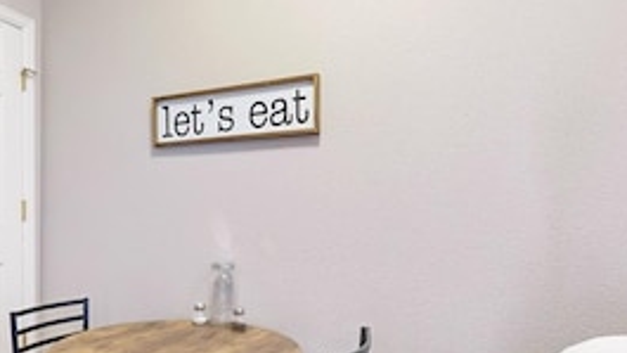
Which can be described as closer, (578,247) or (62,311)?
(578,247)

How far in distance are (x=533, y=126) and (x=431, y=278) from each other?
524 mm

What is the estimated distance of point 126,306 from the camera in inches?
80.4

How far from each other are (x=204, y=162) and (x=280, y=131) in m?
0.33

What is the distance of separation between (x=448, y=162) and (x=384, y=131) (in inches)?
8.6

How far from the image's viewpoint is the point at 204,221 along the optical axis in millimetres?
1971

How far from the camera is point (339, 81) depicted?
1.85 m

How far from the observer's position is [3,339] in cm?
200

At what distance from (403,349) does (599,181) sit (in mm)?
726

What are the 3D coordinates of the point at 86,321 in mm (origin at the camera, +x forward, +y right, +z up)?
(1879, -919, -577)

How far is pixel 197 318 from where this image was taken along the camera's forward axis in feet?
5.99

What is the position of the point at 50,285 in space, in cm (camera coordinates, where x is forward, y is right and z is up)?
(219, -125, -51)

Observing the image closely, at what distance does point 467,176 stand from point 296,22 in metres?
0.78

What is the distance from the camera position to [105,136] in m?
2.14

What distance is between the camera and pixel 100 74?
216 cm

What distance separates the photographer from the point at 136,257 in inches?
80.8

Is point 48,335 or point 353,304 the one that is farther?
point 48,335

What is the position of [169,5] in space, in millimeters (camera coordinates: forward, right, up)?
(2072, -612, 683)

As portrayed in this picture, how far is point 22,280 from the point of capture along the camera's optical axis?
210cm

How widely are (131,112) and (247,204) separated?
67 cm

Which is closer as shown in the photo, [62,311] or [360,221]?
[360,221]
